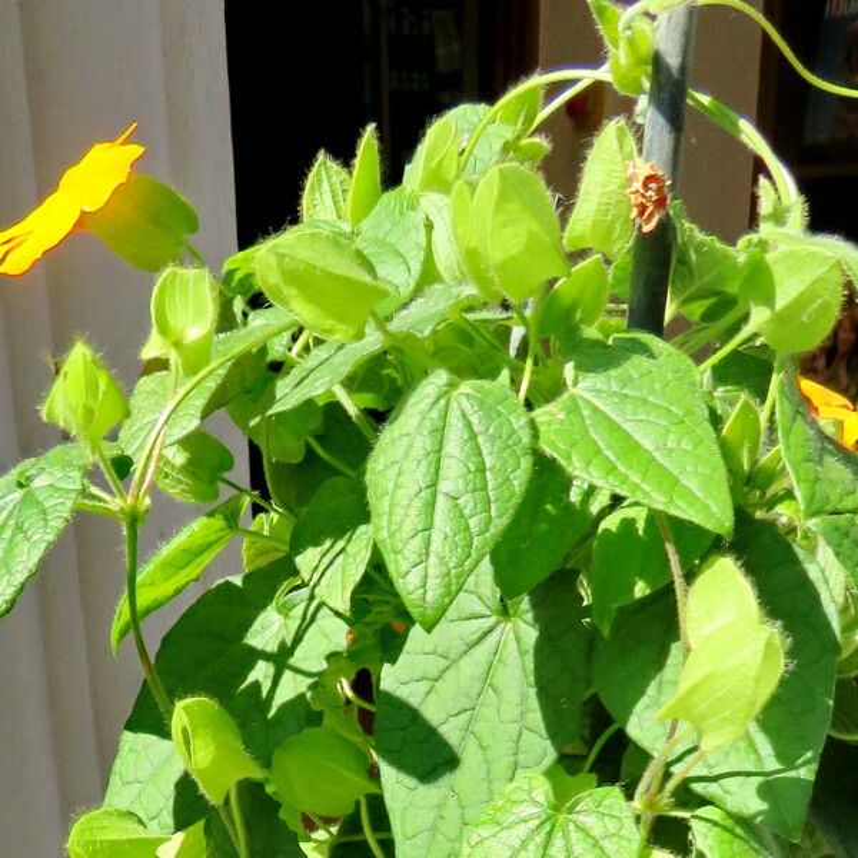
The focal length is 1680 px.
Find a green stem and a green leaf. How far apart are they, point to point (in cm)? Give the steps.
Green stem: at (135, 621), depth: about 50.1 cm
Green leaf: at (788, 714), depth: about 46.2 cm
Offset in the image plane: about 18.7 cm
Depth offset = 50.1 - 46.2 = 3.9 cm
Straight-line distance = sqrt(offset in the image plane^2 + depth offset^2) = sqrt(18.7^2 + 3.9^2) = 19.1 cm
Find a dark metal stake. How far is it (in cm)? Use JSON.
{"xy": [667, 162], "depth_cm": 50.1}
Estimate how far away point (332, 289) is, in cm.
45.6
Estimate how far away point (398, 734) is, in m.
0.48
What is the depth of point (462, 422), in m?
0.44
